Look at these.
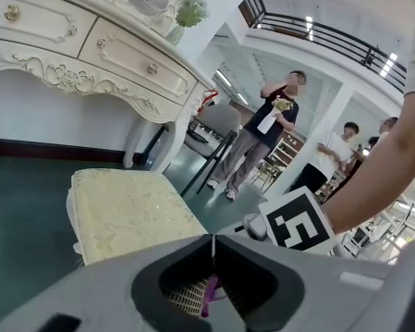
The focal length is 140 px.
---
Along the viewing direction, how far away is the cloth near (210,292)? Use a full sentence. In this image, the depth of the cloth near (210,292) is roughly 14.7 centimeters.
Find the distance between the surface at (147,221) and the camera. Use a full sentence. The image puts the surface at (147,221) at a depth of 25.1 centimeters.
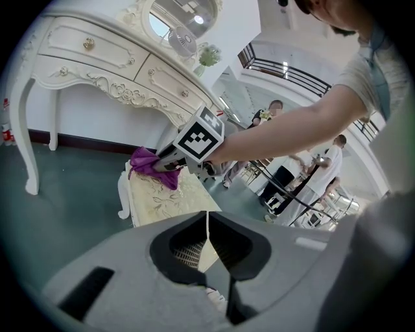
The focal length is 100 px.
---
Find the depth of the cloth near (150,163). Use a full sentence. The depth of the cloth near (150,163) is 22.8 centimeters.
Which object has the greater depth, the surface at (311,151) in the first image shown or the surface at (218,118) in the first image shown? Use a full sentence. Between the surface at (311,151) in the first image shown and the surface at (218,118) in the first image shown, the one lying at greater depth is the surface at (311,151) in the first image shown.
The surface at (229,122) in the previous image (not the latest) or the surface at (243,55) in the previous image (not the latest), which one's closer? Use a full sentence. Comparing how far the surface at (243,55) in the previous image (not the latest) and the surface at (229,122) in the previous image (not the latest) are from the camera, the nearer is the surface at (229,122) in the previous image (not the latest).
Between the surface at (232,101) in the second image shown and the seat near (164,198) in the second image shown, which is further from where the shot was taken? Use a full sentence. Given the seat near (164,198) in the second image shown and the surface at (232,101) in the second image shown, the farther one from the lens is the surface at (232,101) in the second image shown.
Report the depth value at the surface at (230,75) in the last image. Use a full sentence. The surface at (230,75) in the last image appears at a camera distance of 251.9 centimeters.
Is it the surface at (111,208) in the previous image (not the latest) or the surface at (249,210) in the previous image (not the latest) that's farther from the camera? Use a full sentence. From the camera's viewpoint, the farther of the surface at (111,208) in the previous image (not the latest) and the surface at (249,210) in the previous image (not the latest) is the surface at (249,210) in the previous image (not the latest).
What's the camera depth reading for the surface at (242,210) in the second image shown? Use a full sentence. Measured from the camera, the surface at (242,210) in the second image shown is 127.3 centimeters away.
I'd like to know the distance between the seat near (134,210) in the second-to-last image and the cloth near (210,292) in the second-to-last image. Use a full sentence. The Euclidean distance from the seat near (134,210) in the second-to-last image to the cloth near (210,292) in the second-to-last image measures 19.8 centimeters.
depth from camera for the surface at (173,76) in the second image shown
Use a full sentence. The surface at (173,76) in the second image shown appears at a camera distance of 30.7 centimeters.
